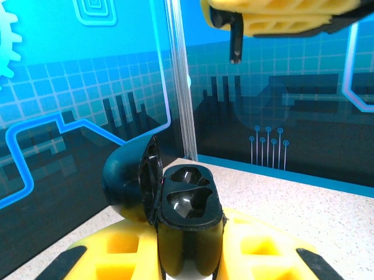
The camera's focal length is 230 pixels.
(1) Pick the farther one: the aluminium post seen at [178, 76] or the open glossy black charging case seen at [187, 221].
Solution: I'd go with the aluminium post.
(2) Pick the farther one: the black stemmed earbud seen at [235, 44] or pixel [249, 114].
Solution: I'd go with pixel [249, 114].
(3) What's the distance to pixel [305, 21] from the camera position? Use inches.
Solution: 4.4 inches or so.
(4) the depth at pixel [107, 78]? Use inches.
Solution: 24.0 inches.
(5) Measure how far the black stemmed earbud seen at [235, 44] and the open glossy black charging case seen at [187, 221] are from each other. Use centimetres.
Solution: Somewhere around 8.7 centimetres.
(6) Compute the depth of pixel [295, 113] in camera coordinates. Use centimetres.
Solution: Somewhere near 65.6 centimetres.
